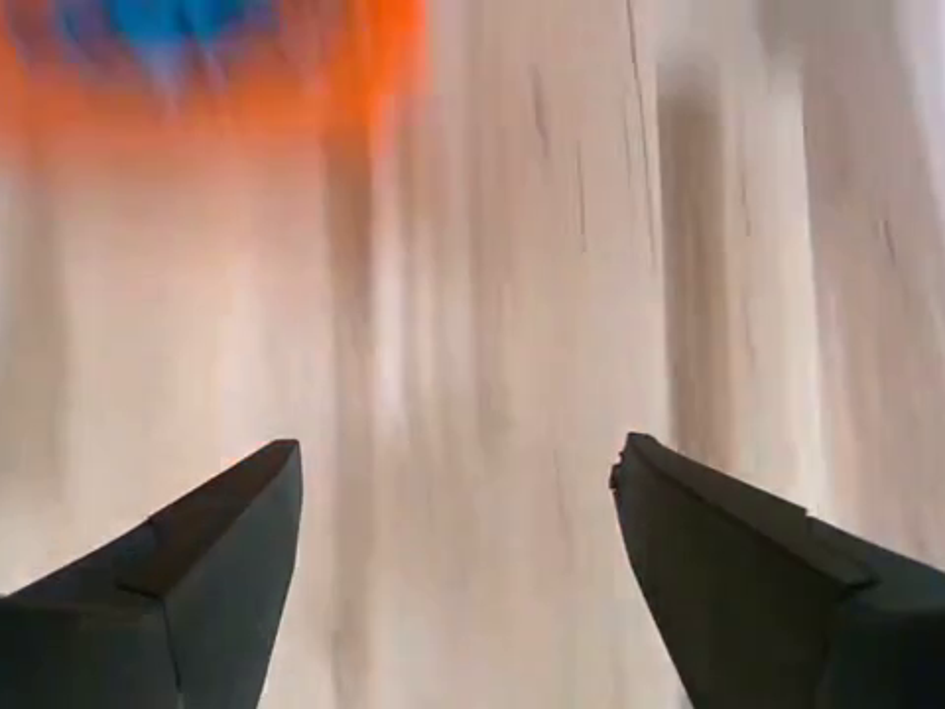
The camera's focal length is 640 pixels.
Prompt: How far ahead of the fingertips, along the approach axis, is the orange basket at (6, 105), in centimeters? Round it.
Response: 13 cm

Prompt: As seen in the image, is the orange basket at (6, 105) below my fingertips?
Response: no

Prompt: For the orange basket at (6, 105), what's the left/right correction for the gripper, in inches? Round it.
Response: 6 in left

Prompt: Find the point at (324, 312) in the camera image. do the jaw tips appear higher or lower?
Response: lower

